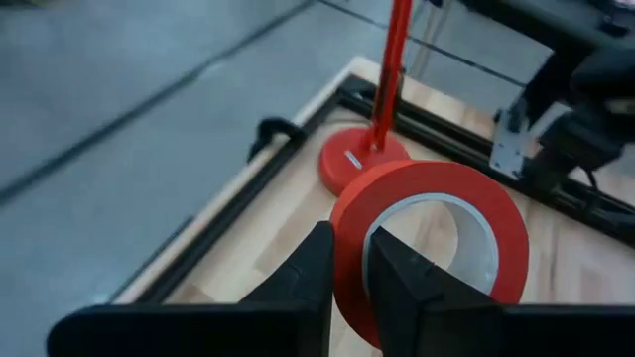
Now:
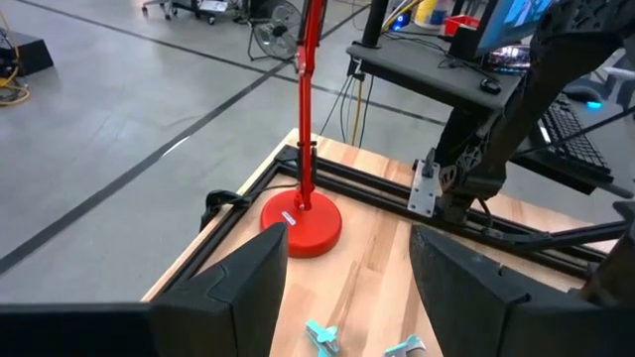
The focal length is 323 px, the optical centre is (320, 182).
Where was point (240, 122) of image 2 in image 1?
[280, 49]
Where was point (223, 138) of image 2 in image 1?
[262, 64]
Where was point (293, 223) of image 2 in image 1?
[359, 166]
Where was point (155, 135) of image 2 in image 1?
[191, 54]
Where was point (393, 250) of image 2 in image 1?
hidden
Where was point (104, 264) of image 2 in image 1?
[138, 181]
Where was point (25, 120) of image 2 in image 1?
[61, 23]
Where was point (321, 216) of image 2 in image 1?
[391, 162]
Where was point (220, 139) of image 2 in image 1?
[258, 65]
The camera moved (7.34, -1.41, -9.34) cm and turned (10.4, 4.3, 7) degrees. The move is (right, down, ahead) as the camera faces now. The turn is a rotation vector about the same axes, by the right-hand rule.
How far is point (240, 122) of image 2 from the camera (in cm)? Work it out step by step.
Match in image 1: (280, 49)
Lens distortion: small
Without the rotation = (280, 49) rotated by (-10.4, -4.3, -7) degrees = (246, 119)
Parallax in x = 246 − 240 = 6 px, too small to triangulate
Depth by eye ≈ 265.7 cm
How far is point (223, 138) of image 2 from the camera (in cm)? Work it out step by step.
Match in image 1: (262, 64)
Lens distortion: small
Without the rotation = (262, 64) rotated by (-10.4, -4.3, -7) degrees = (230, 134)
Parallax in x = 230 − 223 = 7 px, too small to triangulate
Depth by eye ≈ 245.6 cm
